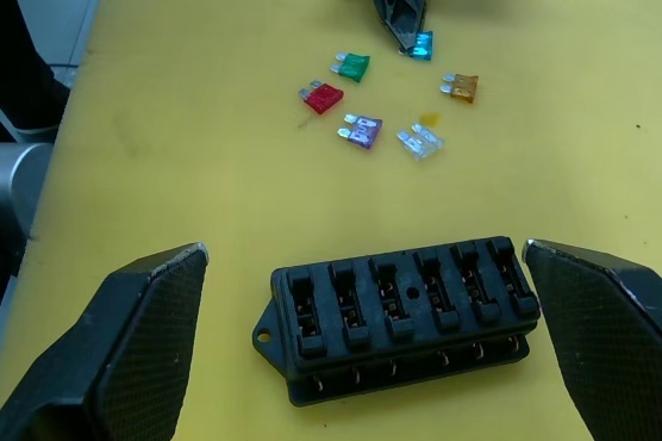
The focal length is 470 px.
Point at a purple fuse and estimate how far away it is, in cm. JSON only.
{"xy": [364, 130], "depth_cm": 23.8}
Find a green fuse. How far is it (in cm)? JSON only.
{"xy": [351, 67], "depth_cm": 25.8}
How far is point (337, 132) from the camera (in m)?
0.237
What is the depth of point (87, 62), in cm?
24.6
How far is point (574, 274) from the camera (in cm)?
8.6
